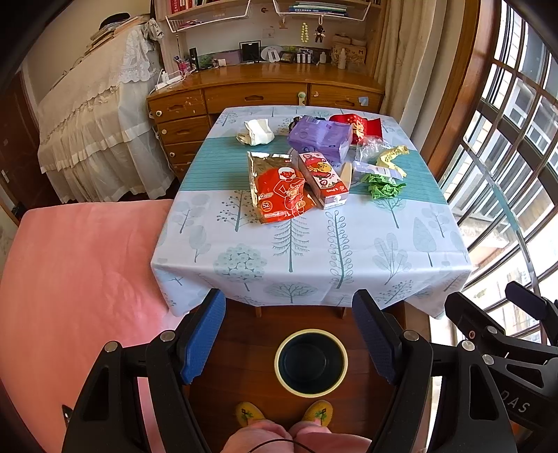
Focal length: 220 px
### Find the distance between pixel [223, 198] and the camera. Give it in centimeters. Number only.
44.0

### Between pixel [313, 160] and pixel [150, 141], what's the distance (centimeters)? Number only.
117.7

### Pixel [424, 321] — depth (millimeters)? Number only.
688

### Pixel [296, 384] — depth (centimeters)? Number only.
72.0

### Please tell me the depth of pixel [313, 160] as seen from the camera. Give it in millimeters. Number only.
440

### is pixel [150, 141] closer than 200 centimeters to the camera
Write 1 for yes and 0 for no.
1

